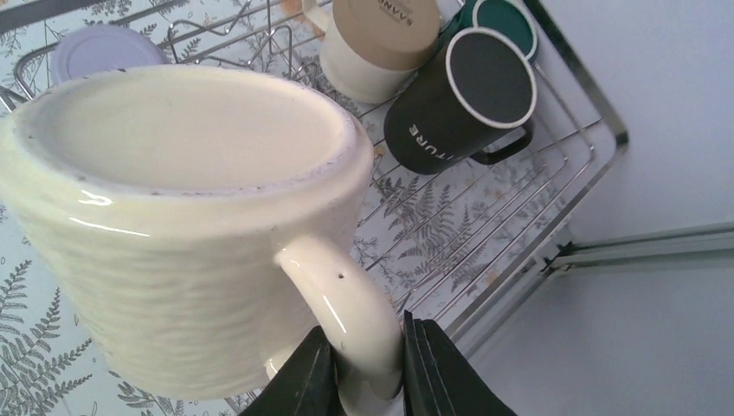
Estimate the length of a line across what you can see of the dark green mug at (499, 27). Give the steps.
Physical size ≈ 8.1 cm
Edge pixels: (451, 19), (537, 34)
Size in pixels = sqrt((537 - 451)^2 + (34 - 19)^2) = 87 px
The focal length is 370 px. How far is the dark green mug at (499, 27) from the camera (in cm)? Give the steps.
Distance from the camera = focal length * physical size / size in pixels = 370 * 8.1 / 87 = 34.4 cm
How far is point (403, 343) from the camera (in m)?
0.082
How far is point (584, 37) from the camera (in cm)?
33.8
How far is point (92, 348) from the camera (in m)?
0.272
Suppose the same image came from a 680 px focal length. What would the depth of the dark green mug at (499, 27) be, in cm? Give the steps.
Distance from the camera = focal length * physical size / size in pixels = 680 * 8.1 / 87 = 63.3 cm
